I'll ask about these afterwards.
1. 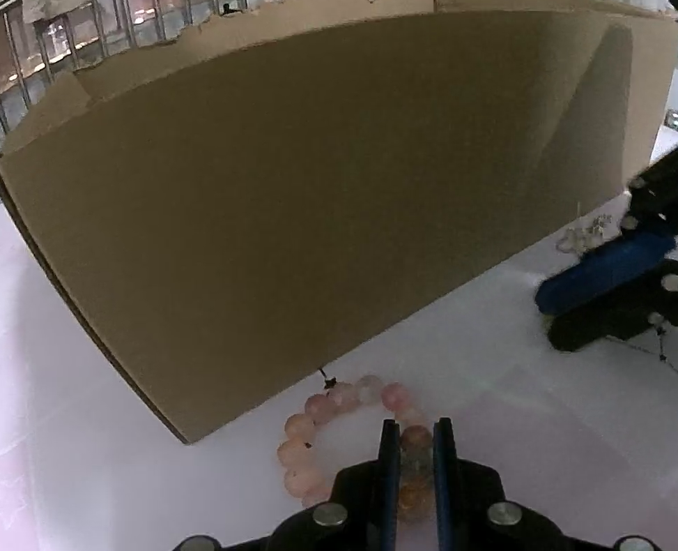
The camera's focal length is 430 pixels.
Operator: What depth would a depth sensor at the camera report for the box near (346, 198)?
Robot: Its depth is about 11.9 cm.
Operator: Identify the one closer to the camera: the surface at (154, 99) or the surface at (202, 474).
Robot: The surface at (154, 99), I think.
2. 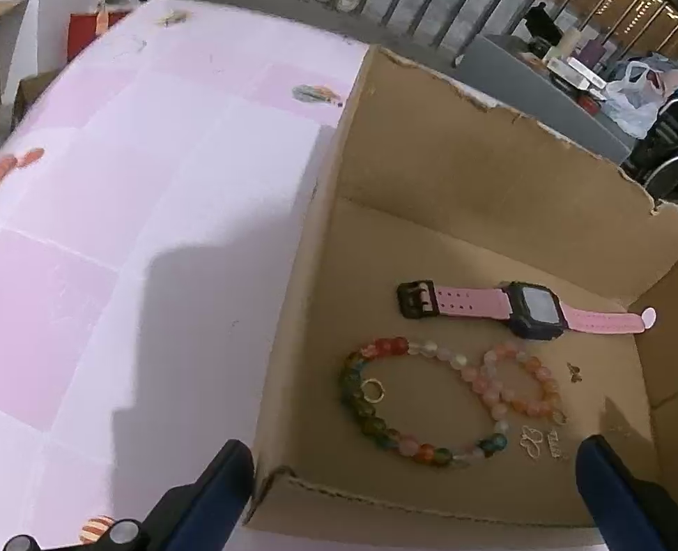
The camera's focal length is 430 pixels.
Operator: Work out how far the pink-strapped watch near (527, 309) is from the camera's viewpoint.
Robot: About 25.3 cm.
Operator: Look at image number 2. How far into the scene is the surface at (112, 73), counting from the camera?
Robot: Close to 32.0 cm.
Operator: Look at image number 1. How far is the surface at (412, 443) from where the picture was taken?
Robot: Estimated at 12.6 cm.
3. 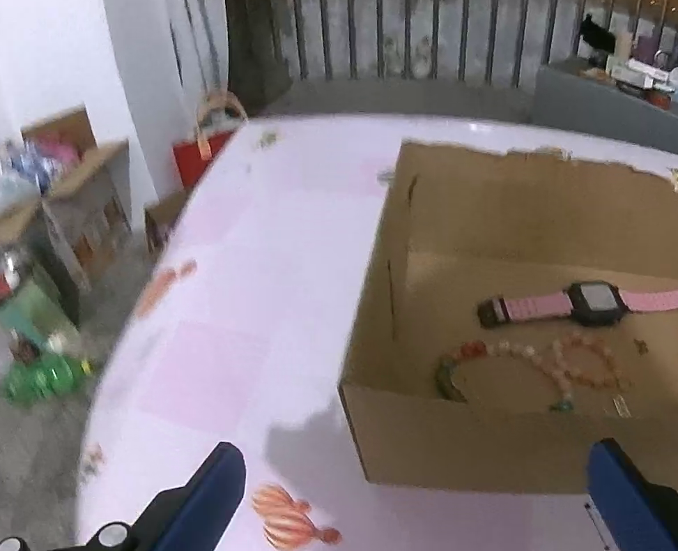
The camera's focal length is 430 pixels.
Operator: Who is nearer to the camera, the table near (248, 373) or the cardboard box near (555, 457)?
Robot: Looks like the cardboard box.
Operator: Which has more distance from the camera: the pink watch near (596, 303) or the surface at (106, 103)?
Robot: The surface at (106, 103) is deeper.
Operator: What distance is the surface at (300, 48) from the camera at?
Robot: I'd estimate 212.0 cm.
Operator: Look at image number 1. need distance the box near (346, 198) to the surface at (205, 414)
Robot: ~8.5 cm
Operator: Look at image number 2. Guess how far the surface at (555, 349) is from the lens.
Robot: Its depth is about 25.9 cm.
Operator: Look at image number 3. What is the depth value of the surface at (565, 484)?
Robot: Around 18.9 cm.
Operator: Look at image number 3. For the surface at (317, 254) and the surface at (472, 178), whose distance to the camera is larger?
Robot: I think the surface at (317, 254).
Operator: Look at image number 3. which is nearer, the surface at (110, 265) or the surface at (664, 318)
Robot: Closer: the surface at (664, 318)
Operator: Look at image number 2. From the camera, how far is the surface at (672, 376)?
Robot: About 24.6 cm.
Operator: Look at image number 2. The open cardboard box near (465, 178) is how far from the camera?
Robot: I'd say 25.7 cm.
